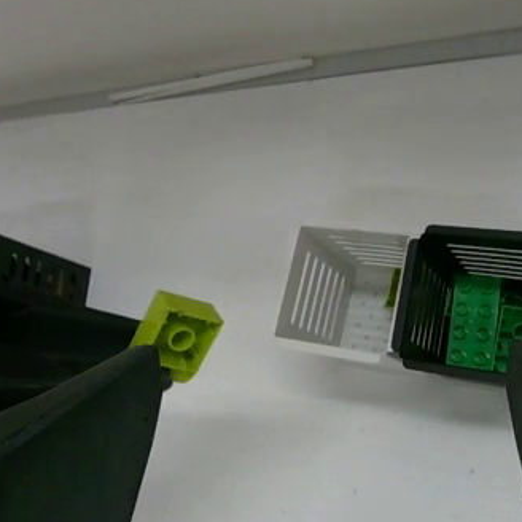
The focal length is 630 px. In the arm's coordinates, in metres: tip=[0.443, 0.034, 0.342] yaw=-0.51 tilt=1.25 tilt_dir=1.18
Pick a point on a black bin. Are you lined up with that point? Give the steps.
Black bin: pixel (490, 264)
Spot straight below the gripper: (514, 451)
Offset right in the picture ≈ 0.005 m, after correcting for the viewing angle (in raw pixels, the point is left of the landing spot)
Offset up in the picture ≈ 0.110 m
Picture right, in the arm's axes = (cos(yaw), sin(yaw)) = (cos(-0.51), sin(-0.51)) = (0.873, -0.488)
Picture up, in the arm's axes = (-sin(yaw), cos(yaw)) = (0.488, 0.873)
Move = offset right × picture right + offset up × picture up = 0.005 × (0.873, -0.488) + 0.110 × (0.488, 0.873) = (0.058, 0.094) m
Target = tip + move = (0.443, 0.034) + (0.058, 0.094) = (0.501, 0.128) m
Length of the move = √(0.058² + 0.094²) = 0.110 m
Lined up (within 0.02 m)? 0.110 ≥ 0.02, so no
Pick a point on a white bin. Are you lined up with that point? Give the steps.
White bin: pixel (336, 309)
Spot straight below the gripper: (514, 451)
Offset right in the picture ≈ -0.118 m
Offset up in the picture ≈ 0.106 m
Picture right, in the arm's axes = (cos(yaw), sin(yaw)) = (cos(-0.51), sin(-0.51)) = (0.873, -0.488)
Picture up, in the arm's axes = (-sin(yaw), cos(yaw)) = (0.488, 0.873)
Move = offset right × picture right + offset up × picture up = -0.118 × (0.873, -0.488) + 0.106 × (0.488, 0.873) = (-0.051, 0.150) m
Target = tip + move = (0.443, 0.034) + (-0.051, 0.150) = (0.392, 0.184) m
Length of the move = √((-0.051)² + 0.150²) = 0.158 m
Lined up (within 0.02 m)? 0.158 ≥ 0.02, so no
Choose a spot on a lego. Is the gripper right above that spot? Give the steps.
Lego: pixel (180, 325)
Spot straight below the gripper: (514, 451)
Offset right in the picture ≈ -0.126 m
Offset up in the picture ≈ 0.050 m
Picture right, in the arm's axes = (cos(yaw), sin(yaw)) = (cos(-0.51), sin(-0.51)) = (0.873, -0.488)
Picture up, in the arm's axes = (-sin(yaw), cos(yaw)) = (0.488, 0.873)
Move = offset right × picture right + offset up × picture up = -0.126 × (0.873, -0.488) + 0.050 × (0.488, 0.873) = (-0.086, 0.105) m
Target = tip + move = (0.443, 0.034) + (-0.086, 0.105) = (0.357, 0.139) m
Length of the move = √((-0.086)² + 0.105²) = 0.136 m
Lined up (within 0.02 m)? 0.136 ≥ 0.02, so no
